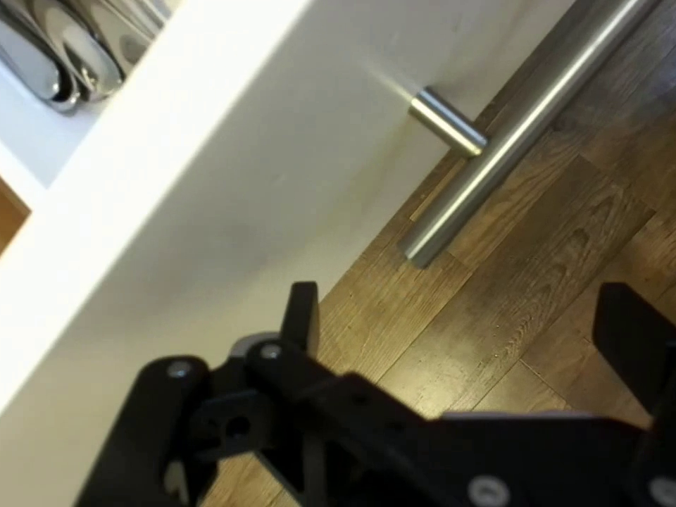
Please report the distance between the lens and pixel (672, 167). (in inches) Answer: 31.5 inches.
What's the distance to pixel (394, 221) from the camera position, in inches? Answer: 37.1 inches.
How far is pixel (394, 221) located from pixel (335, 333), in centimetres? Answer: 23.6 centimetres.
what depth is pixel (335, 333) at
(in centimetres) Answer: 96.7 centimetres.
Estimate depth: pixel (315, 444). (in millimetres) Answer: 95 millimetres.
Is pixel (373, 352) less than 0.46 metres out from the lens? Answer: No.
